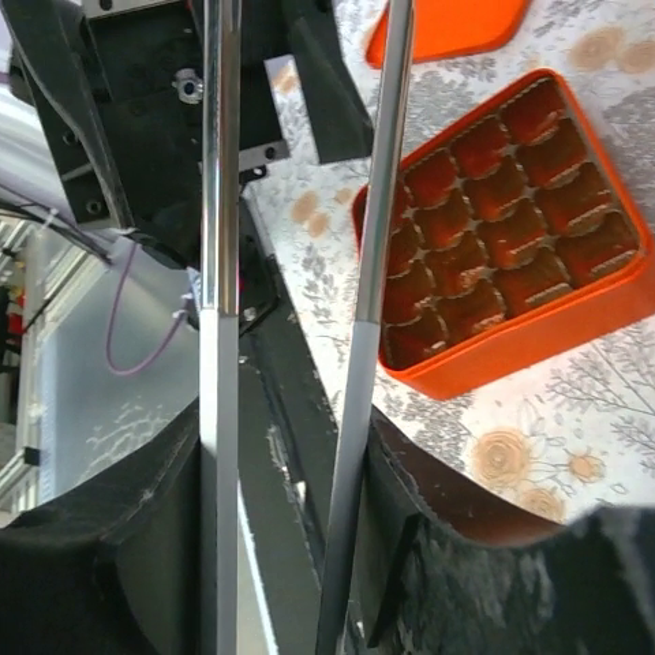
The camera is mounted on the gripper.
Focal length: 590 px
I need to line up with the orange box located at (530, 266). How far sideways? Round it. 16 centimetres right
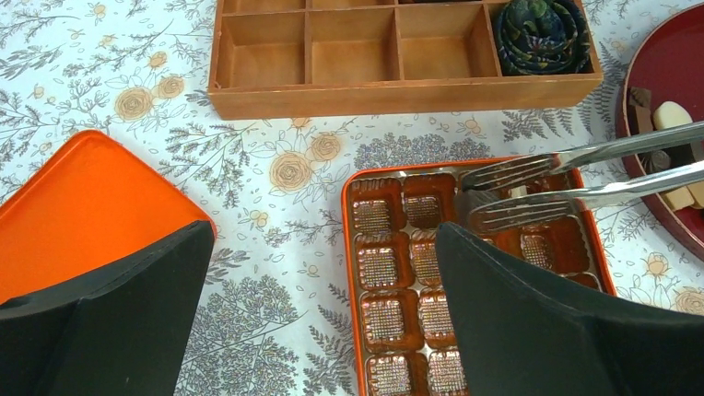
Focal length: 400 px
I need to line up with the orange lid located at (96, 206). How far sideways? Round it. 21 centimetres left
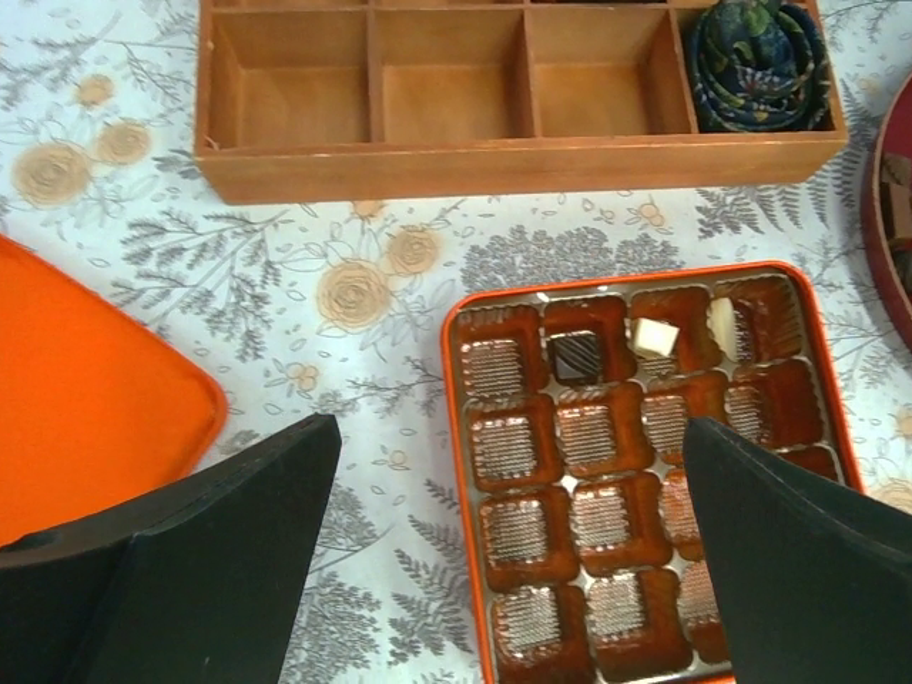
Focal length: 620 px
I need to line up with the orange lid located at (70, 413). How far sideways? Round it. 22 centimetres left
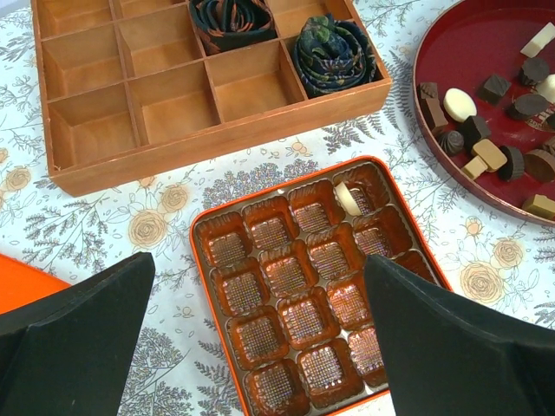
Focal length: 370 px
I need to line up with the tray located at (153, 106). How far sideways? Round it. 12 centimetres left
